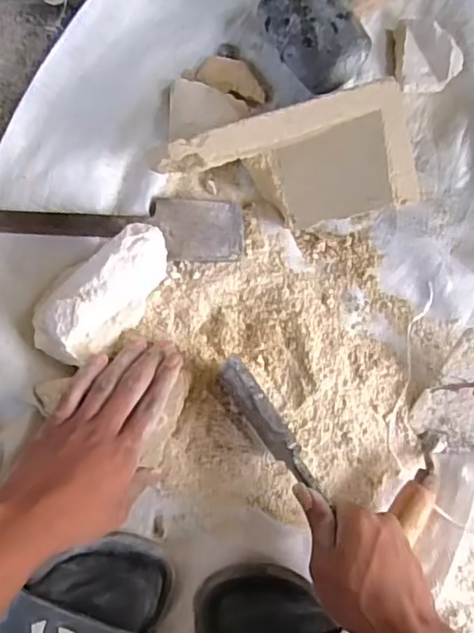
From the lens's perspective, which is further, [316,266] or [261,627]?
[316,266]

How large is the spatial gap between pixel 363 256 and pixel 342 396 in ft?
0.440

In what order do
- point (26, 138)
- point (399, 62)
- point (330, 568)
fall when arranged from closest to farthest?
point (330, 568), point (26, 138), point (399, 62)

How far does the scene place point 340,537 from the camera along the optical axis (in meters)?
0.445

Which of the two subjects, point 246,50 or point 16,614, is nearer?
point 16,614

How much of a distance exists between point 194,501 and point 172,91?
0.368 m

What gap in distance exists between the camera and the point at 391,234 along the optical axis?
571mm

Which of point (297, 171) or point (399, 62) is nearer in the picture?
point (297, 171)

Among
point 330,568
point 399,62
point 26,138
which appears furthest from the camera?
point 399,62

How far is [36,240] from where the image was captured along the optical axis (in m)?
0.528

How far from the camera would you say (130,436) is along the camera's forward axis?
456 millimetres

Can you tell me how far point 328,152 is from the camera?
20.23 inches

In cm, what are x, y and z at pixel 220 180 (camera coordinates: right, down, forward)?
(-1.6, -12.8, 57.0)

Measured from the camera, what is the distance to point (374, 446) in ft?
1.794

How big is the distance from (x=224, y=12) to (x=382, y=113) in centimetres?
19.6

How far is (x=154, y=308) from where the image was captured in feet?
1.736

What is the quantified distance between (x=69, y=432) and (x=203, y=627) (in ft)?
0.643

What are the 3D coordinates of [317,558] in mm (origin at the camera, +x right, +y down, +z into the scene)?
(61, 183, 445)

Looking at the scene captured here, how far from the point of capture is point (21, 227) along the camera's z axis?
51.8cm

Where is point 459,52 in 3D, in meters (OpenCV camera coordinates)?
(0.209, -0.247, 0.573)

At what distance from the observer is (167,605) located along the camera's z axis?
491 mm

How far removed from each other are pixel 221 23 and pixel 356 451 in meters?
0.417

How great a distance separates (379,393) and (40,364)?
30.1cm
